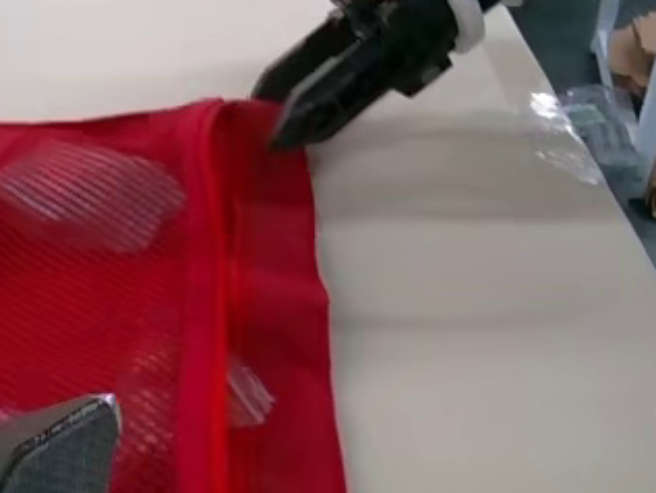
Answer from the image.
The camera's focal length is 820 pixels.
1. how far away is pixel 340,262 from the camera in this shot
Pixel 340,262 sits about 34.8 cm away.
2. how far away is pixel 195,365 from the camera in this shot
Pixel 195,365 sits about 27.8 cm away.
3. how far away is pixel 38,375 from the camera in this shot
Pixel 38,375 sits about 28.0 cm away.
